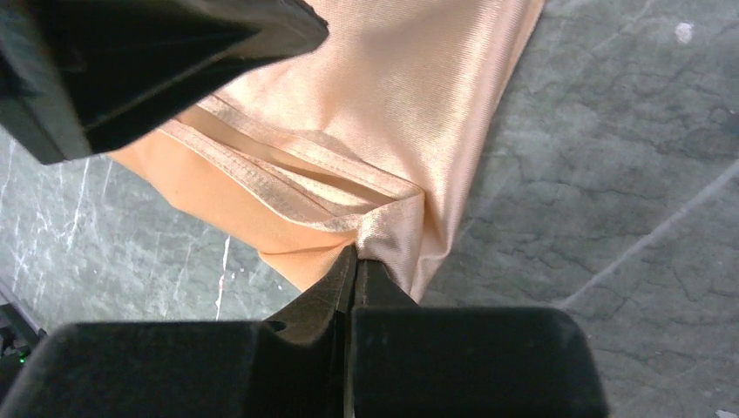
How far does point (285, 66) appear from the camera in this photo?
170mm

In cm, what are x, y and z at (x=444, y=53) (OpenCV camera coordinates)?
(2.4, -5.4, 13.3)

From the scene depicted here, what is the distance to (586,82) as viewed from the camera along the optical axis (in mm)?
115

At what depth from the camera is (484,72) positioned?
126 millimetres

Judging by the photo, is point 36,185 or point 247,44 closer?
point 247,44

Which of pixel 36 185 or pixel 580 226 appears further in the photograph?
pixel 36 185

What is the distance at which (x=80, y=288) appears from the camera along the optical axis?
1.063 feet

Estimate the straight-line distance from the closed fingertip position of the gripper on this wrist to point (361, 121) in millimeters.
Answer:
54

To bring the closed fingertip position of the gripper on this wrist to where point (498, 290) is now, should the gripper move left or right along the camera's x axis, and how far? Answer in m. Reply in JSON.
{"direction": "right", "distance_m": 0.050}

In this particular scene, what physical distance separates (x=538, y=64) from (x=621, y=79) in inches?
0.95

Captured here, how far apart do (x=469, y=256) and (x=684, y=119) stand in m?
0.08

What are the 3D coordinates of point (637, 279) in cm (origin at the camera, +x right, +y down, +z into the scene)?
(7.9, 2.2, 11.4)

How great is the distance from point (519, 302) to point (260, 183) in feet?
0.40

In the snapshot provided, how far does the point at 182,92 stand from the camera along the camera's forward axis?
0.10 m

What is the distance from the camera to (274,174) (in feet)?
0.57

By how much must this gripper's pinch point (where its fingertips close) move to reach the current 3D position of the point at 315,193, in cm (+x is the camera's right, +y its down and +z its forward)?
(-2.1, -2.5, 1.7)

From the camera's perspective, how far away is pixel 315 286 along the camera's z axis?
10.1cm

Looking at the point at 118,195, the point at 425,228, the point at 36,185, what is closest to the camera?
the point at 425,228

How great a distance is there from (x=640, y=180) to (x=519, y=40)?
0.06 m

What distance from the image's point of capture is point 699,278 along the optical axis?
10.6 centimetres

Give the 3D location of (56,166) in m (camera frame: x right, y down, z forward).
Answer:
(-0.273, -0.035, 0.319)

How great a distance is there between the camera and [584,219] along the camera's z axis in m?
0.12

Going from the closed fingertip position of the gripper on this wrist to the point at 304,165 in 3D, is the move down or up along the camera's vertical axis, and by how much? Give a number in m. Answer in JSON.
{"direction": "up", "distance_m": 0.037}

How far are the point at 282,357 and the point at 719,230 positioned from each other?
122mm

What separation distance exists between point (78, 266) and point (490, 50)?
1.202 ft

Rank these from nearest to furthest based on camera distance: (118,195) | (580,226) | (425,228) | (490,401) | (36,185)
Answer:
(490,401) < (580,226) < (425,228) < (118,195) < (36,185)
